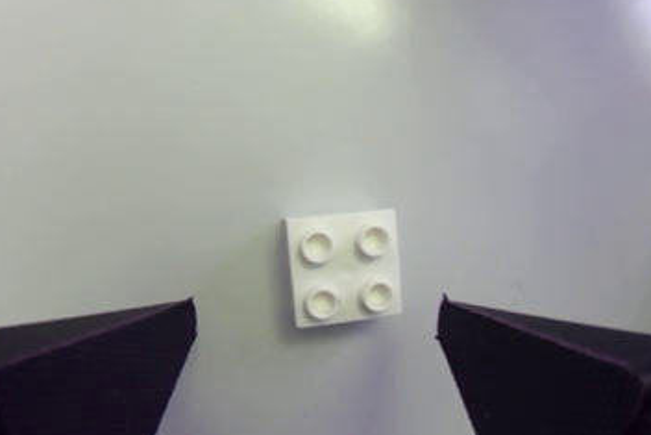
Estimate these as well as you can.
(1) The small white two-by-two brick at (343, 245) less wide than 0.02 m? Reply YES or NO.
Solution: NO
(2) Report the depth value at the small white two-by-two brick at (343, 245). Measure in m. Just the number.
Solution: 0.127
